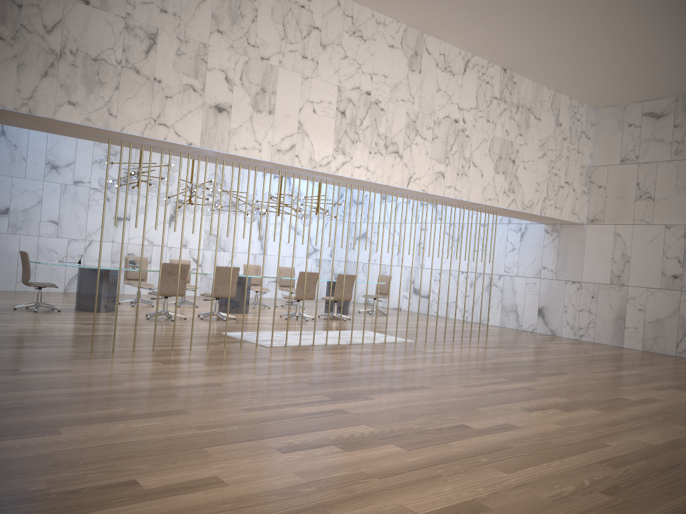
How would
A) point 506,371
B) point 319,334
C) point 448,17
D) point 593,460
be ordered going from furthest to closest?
point 319,334 → point 448,17 → point 506,371 → point 593,460

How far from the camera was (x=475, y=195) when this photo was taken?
10425 millimetres

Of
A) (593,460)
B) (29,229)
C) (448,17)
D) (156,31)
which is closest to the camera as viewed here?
(593,460)

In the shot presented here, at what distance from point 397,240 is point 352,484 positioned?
14.1 metres

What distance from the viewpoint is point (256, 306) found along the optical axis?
46.6ft

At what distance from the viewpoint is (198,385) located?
5.59 m

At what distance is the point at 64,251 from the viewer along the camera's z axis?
13.7 m

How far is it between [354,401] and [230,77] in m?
4.29

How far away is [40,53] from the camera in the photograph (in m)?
6.02

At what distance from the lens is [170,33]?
685 cm

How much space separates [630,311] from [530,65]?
532 cm

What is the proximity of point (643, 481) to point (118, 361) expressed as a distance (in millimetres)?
5065

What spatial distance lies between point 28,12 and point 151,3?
131cm

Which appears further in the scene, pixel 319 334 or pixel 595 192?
pixel 595 192

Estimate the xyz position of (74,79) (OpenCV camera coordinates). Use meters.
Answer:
(-2.81, -1.86, 6.23)

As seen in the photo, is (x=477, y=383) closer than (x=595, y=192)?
Yes

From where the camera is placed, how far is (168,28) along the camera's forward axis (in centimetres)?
683

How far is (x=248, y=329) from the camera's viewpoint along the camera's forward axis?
994 centimetres

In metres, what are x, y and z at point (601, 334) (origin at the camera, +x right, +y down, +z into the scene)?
(5.39, 1.61, 12.39)

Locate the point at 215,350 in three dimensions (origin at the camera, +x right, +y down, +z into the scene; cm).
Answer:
(-164, 120, 763)

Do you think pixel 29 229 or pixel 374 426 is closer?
pixel 374 426

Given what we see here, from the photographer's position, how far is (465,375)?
24.1 feet

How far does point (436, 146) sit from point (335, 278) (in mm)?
5392
